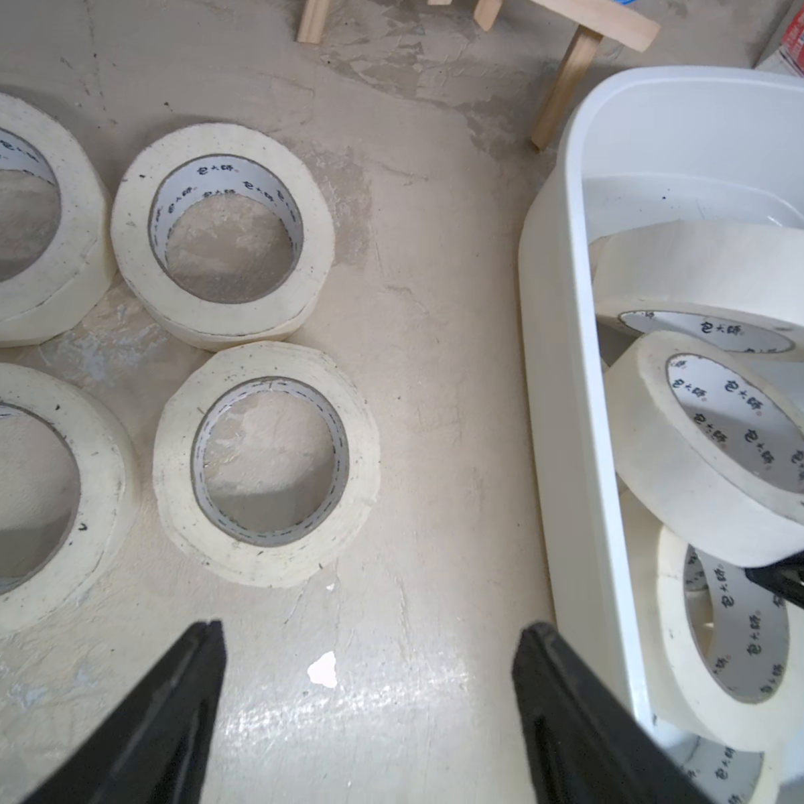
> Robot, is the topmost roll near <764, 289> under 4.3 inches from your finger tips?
no
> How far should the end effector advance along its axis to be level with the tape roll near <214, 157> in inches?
8.5 inches
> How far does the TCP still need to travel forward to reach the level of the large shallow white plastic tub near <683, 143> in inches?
10.9 inches
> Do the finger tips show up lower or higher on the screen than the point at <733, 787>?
higher
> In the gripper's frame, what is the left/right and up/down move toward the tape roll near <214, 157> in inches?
3.5 inches left, then 3.3 inches up
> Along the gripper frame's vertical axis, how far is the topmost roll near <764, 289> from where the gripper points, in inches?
1.5 inches up
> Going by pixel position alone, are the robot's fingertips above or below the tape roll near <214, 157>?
below
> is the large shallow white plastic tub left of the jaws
no
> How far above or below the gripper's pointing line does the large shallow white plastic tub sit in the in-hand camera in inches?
3.6 inches up
